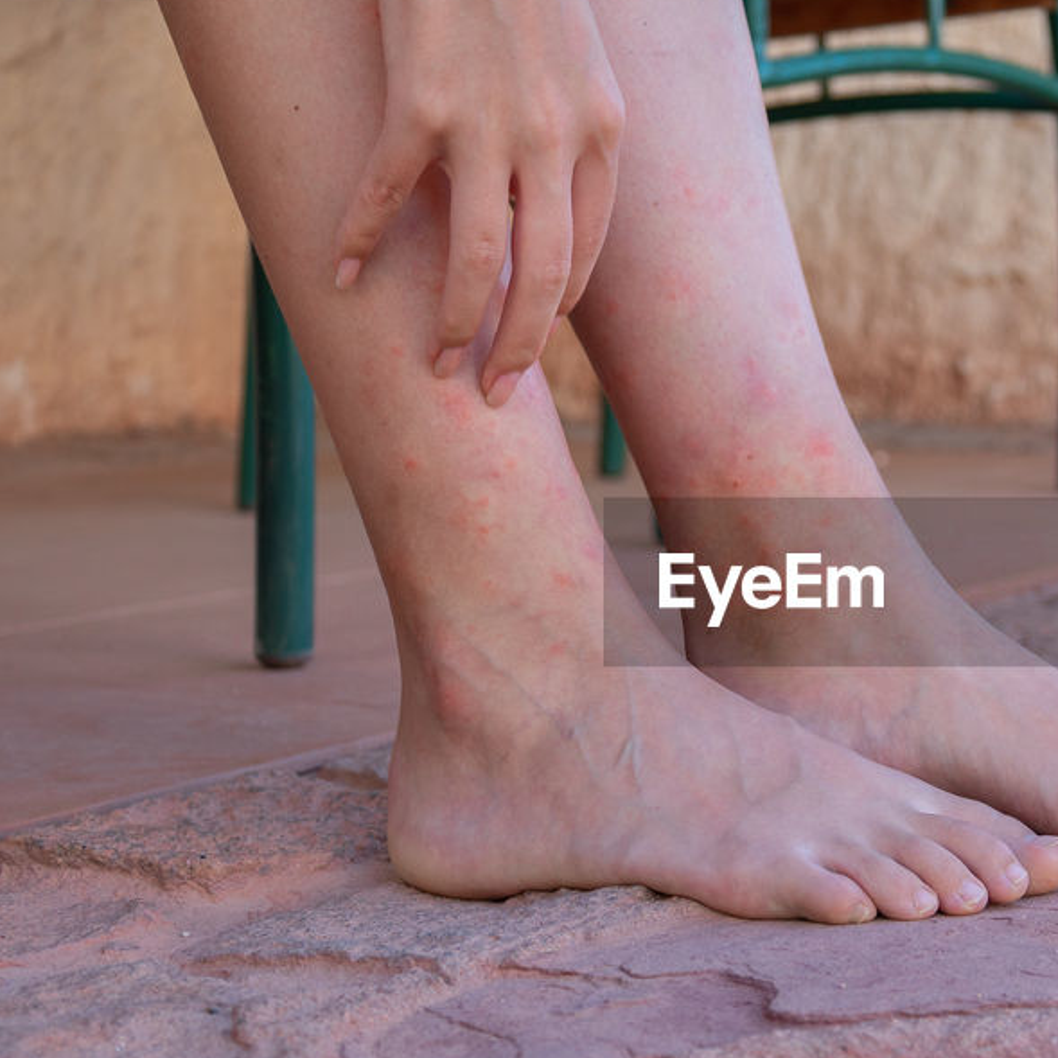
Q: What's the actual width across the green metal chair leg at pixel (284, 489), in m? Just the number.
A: 0.026
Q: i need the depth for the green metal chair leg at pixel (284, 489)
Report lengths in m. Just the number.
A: 1.401
